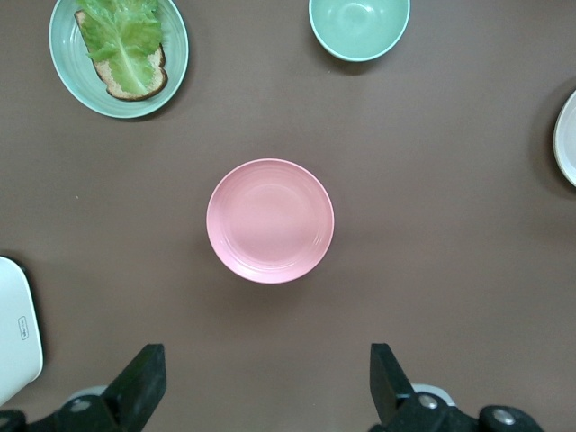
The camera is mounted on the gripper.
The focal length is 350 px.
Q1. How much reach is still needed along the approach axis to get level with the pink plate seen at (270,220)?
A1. About 40.1cm along the axis.

